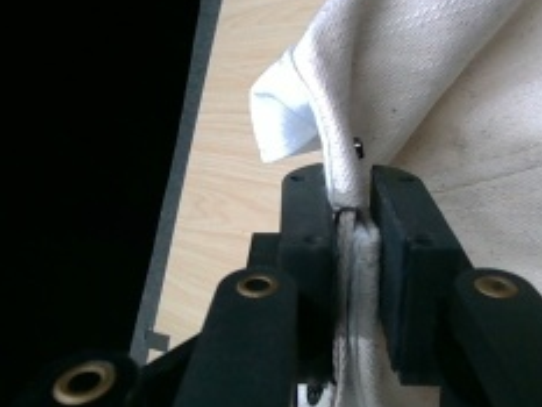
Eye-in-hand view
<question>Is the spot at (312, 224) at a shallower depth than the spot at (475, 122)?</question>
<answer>yes</answer>
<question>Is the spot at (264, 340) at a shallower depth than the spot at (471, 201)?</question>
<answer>yes</answer>
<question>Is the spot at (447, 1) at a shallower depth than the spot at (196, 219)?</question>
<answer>yes</answer>
